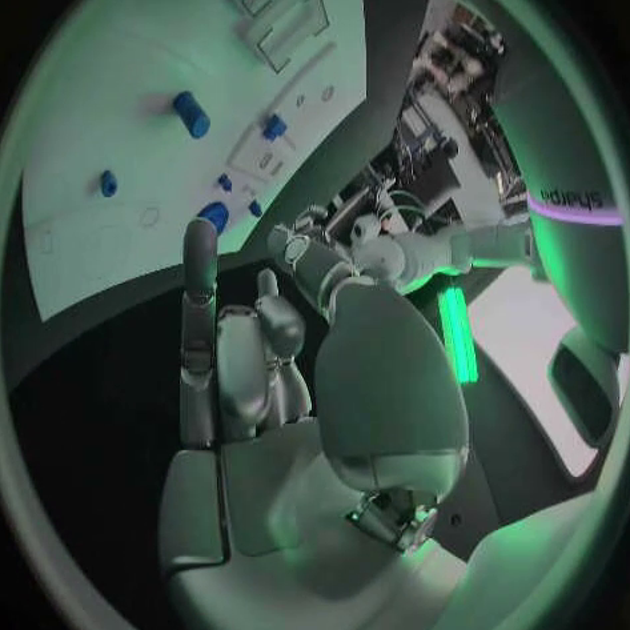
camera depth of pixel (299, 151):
264 millimeters.
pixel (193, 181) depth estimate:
160 millimeters.
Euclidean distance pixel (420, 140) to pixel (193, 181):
1503 millimeters.
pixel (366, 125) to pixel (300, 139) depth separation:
100 millimeters.
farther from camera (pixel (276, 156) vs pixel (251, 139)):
Pixel (276, 156).
